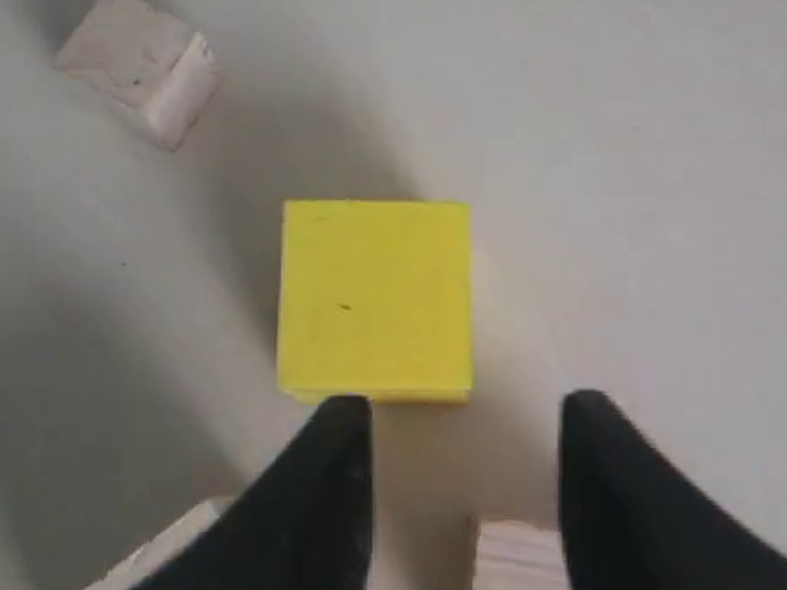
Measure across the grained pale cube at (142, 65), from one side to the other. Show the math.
True size ≈ 3.9 cm
Edge pixels: (116, 100), (178, 19)
Size in pixels = √((178 − 116)² + (100 − 19)²) = 102 px
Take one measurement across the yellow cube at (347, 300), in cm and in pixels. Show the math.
True size ≈ 5.9 cm
Edge pixels: (280, 299), (470, 302)
Size in pixels = √((470 − 280)² + (302 − 299)²) = 190 px
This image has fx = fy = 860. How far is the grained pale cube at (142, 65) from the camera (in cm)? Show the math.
Depth = focal length × true size ÷ size in pixels = 860 × 3.9 ÷ 102 = 32.9 cm
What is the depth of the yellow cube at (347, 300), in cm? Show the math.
Depth = focal length × true size ÷ size in pixels = 860 × 5.9 ÷ 190 = 26.7 cm
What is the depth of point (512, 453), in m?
0.32
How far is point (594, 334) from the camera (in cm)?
33.5
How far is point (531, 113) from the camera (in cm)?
36.4
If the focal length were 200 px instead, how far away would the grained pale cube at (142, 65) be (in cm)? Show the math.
Depth = focal length × true size ÷ size in pixels = 200 × 3.9 ÷ 102 = 7.6 cm
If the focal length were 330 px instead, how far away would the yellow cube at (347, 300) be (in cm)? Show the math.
Depth = focal length × true size ÷ size in pixels = 330 × 5.9 ÷ 190 = 10.2 cm
